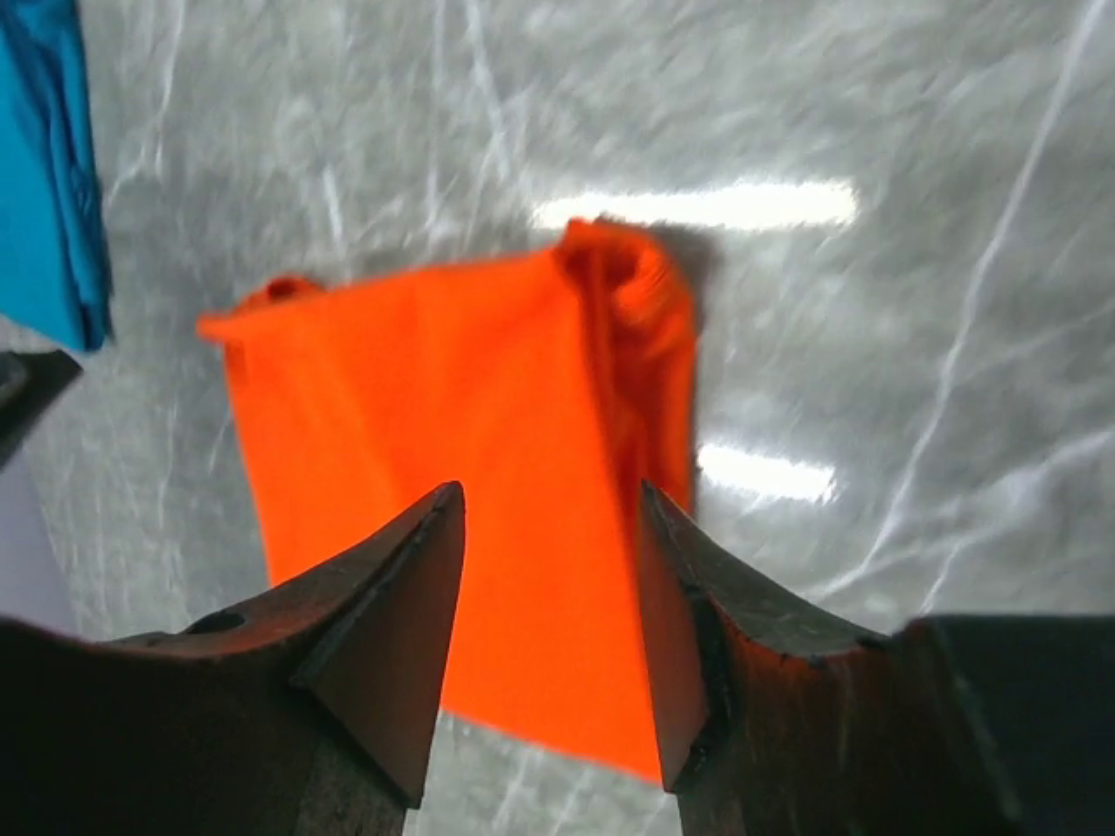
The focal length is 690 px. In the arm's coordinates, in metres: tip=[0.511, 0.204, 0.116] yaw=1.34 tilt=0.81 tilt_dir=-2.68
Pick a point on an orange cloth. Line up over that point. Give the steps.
Orange cloth: at (528, 378)
Spot straight below the gripper: (727, 398)
Offset right in the picture ≈ -0.055 m
Offset up in the picture ≈ 0.007 m
Picture right, in the arm's axes = (cos(yaw), sin(yaw)) = (cos(1.34), sin(1.34)) = (0.229, 0.973)
Picture up, in the arm's axes = (-sin(yaw), cos(yaw)) = (-0.973, 0.229)
Move = offset right × picture right + offset up × picture up = -0.055 × (0.229, 0.973) + 0.007 × (-0.973, 0.229) = (-0.019, -0.052) m
Target = tip + move = (0.511, 0.204) + (-0.019, -0.052) = (0.492, 0.152) m
Length of the move = √((-0.019)² + (-0.052)²) = 0.055 m
Lined up before the move (within 0.02 m)? 0.055 ≥ 0.02, so no
